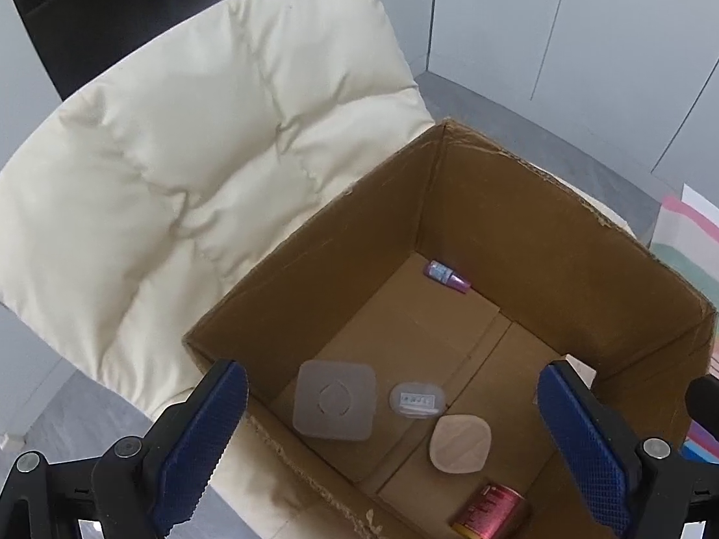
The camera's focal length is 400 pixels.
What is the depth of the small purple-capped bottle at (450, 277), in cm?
48.3
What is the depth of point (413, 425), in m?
0.394
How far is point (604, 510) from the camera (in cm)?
6.6
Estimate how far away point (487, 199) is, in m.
0.358
